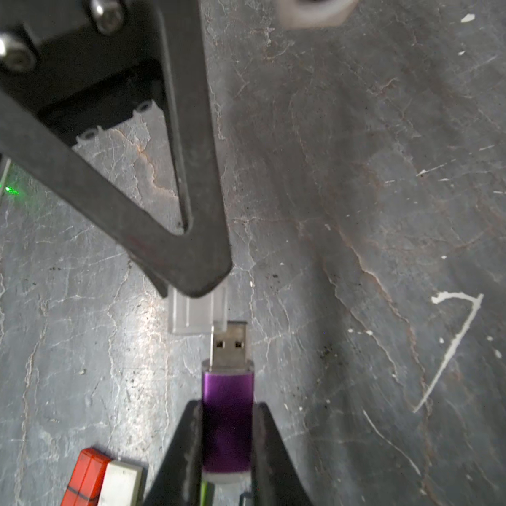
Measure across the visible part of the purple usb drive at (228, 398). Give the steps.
Actual size ≈ 1.6 cm
Edge pixels: (202, 398), (253, 398)
Size in the image = 253 - 202 = 51 px
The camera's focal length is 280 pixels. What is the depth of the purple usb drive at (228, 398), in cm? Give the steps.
Distance from the camera = focal length * actual size / size in the image = 280 * 1.6 / 51 = 8.8 cm
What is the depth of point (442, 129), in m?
0.188
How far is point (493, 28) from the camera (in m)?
0.208
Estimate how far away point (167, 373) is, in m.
0.168
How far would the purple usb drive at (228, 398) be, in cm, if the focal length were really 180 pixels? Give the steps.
Distance from the camera = focal length * actual size / size in the image = 180 * 1.6 / 51 = 5.6 cm
